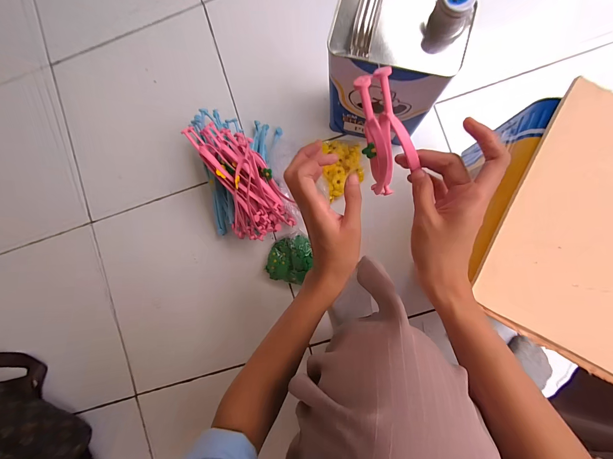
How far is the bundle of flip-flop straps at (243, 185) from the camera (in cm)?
50.4
